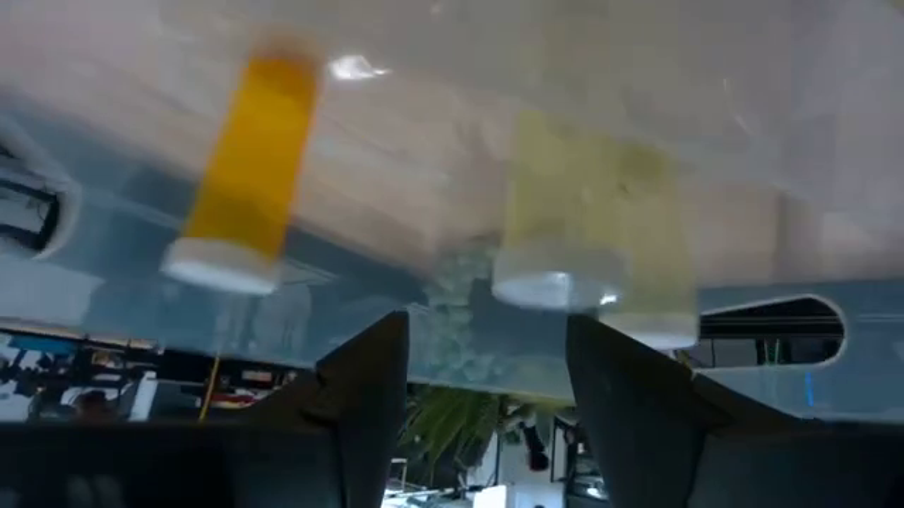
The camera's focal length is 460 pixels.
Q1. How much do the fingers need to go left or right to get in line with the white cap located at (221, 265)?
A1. 65 mm left

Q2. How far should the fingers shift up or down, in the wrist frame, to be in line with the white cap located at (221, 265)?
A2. 17 mm up

